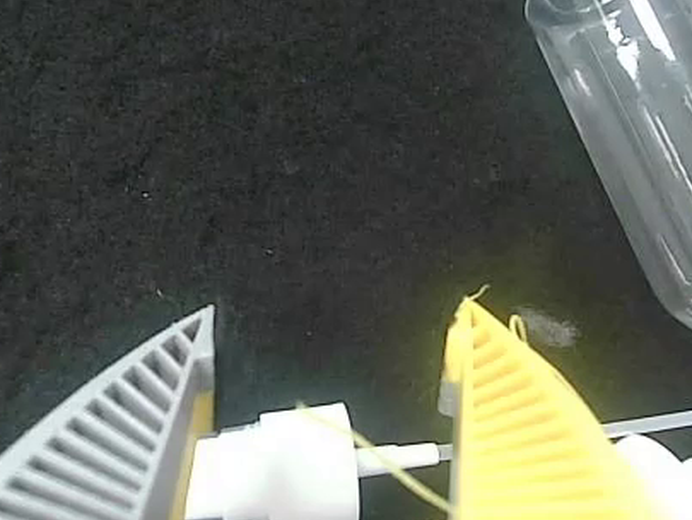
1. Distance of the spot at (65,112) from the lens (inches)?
7.0 inches
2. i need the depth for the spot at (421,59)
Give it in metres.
0.200 metres
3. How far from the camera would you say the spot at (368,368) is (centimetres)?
17.1 centimetres
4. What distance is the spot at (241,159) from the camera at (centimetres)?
18.2 centimetres
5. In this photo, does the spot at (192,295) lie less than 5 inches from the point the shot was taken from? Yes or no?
No
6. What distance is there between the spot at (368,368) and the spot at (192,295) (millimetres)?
42 millimetres
